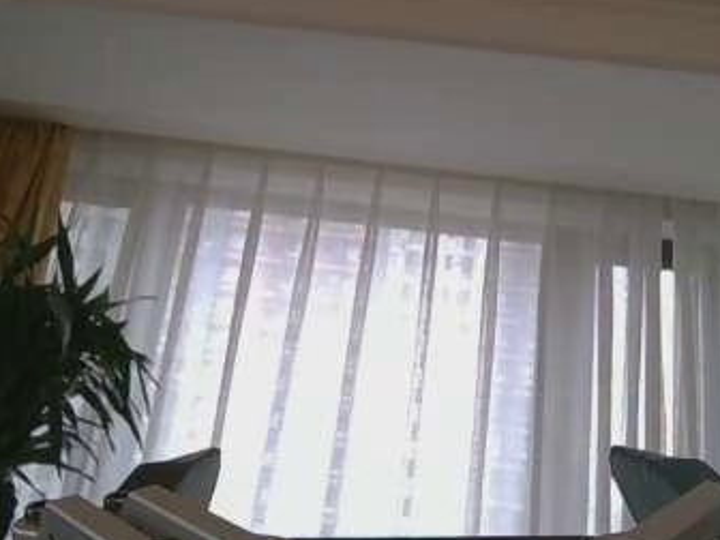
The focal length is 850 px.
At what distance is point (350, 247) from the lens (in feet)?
8.89

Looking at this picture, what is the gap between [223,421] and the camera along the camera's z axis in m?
2.52

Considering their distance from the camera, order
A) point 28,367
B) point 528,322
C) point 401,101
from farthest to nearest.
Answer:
1. point 528,322
2. point 401,101
3. point 28,367

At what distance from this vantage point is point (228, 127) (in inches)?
99.44

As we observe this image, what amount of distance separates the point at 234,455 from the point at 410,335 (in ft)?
2.09

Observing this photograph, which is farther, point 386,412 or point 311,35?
point 386,412

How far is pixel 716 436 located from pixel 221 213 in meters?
1.69

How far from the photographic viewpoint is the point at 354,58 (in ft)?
6.71

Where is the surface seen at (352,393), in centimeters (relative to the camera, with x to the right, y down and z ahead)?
(-2.1, 36.9, 254.7)

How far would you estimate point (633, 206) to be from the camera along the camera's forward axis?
9.070ft

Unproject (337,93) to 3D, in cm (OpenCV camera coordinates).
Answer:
(-5.8, -46.7, 222.8)

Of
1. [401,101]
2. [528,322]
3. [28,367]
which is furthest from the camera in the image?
[528,322]

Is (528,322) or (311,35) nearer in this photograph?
(311,35)

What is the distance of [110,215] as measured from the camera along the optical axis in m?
2.77

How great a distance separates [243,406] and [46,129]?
108.9cm

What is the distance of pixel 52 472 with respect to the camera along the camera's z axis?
7.801 feet

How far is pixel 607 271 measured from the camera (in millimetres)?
2691

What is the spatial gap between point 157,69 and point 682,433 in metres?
1.84

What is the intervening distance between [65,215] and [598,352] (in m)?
1.75

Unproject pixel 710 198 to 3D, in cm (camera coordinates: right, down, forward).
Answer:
(106.7, -21.9, 254.5)

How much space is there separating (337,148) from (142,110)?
58.3 cm

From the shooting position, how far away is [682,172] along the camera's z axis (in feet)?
7.92
